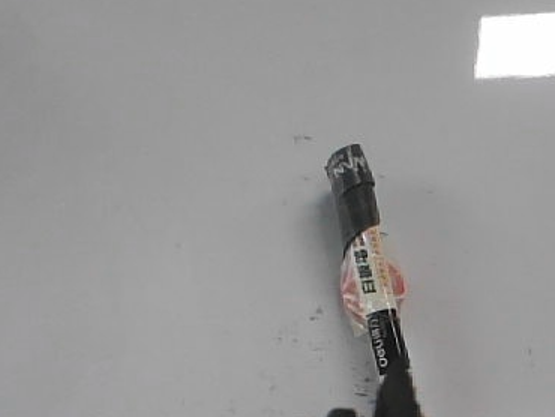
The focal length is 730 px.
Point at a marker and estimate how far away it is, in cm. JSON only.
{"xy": [371, 281], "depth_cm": 32.6}
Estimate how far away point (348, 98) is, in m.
0.379
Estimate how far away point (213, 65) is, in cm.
38.5
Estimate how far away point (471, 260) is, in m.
0.356
